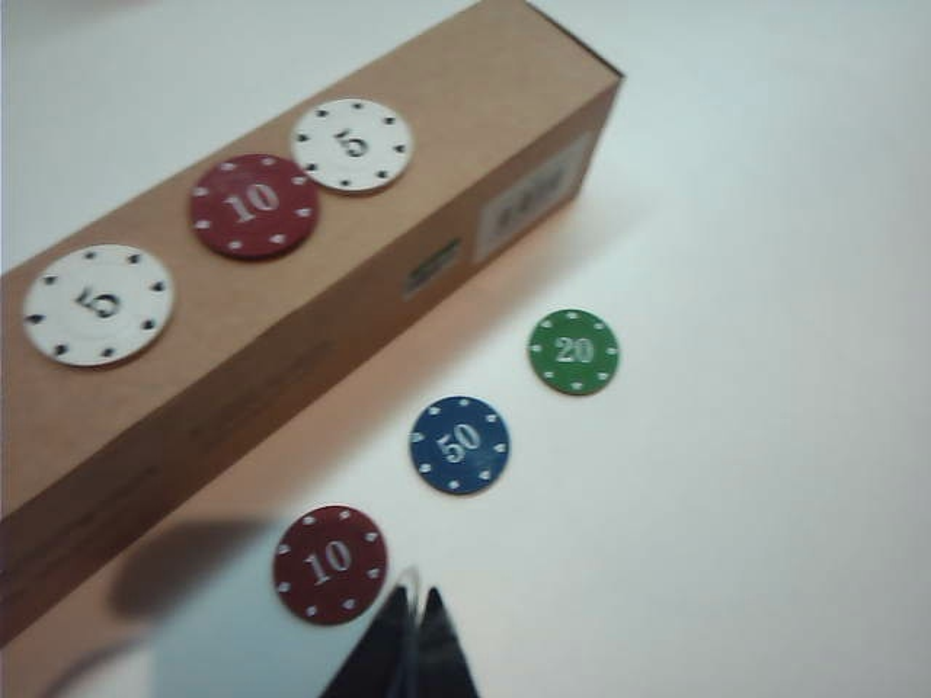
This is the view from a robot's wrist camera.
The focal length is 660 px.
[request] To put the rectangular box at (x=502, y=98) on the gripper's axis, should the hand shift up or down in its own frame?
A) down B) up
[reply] B)
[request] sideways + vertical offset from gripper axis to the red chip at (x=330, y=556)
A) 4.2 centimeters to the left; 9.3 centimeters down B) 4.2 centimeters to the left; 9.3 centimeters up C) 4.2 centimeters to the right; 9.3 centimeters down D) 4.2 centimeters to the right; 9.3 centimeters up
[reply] A)
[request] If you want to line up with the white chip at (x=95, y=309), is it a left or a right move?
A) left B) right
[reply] A)
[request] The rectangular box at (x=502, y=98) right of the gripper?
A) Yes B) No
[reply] A)
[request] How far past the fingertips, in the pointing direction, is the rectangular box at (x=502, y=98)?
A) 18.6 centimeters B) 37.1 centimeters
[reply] A)
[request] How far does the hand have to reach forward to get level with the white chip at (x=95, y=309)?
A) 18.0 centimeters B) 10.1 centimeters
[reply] B)
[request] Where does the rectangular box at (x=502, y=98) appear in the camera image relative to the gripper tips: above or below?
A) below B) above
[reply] B)
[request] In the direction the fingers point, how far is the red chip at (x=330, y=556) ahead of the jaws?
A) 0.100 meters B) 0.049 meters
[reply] A)
